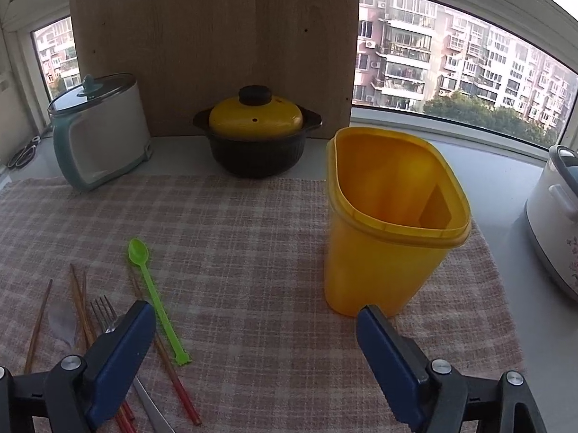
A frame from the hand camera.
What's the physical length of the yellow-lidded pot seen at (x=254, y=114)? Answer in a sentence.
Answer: My estimate is 138 mm.
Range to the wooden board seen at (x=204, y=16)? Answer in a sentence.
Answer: That's 403 mm.
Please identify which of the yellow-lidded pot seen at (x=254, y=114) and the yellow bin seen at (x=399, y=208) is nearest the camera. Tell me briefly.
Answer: The yellow bin, it seems.
